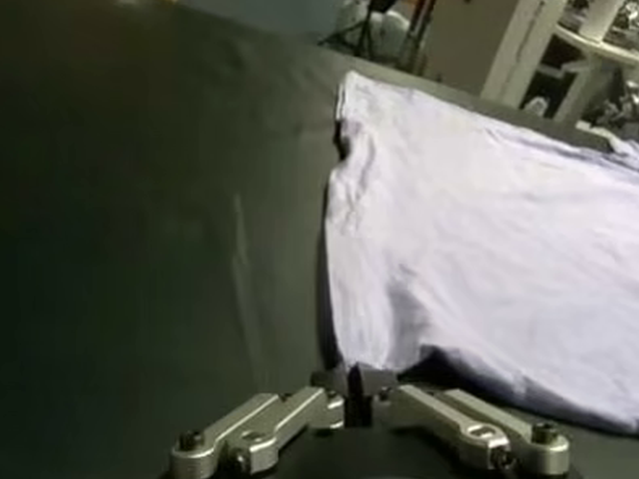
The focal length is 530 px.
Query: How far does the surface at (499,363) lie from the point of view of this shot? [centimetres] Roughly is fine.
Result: Its depth is about 25 cm.
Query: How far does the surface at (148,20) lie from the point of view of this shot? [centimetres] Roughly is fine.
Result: Its depth is about 54 cm.
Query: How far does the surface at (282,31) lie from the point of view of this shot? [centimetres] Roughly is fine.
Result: Its depth is about 359 cm.
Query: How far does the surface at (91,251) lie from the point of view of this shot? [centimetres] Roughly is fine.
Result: Its depth is about 26 cm.
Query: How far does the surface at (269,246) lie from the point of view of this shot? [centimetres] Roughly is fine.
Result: Its depth is about 30 cm.
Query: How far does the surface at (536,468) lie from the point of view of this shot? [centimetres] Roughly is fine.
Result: Its depth is about 15 cm.
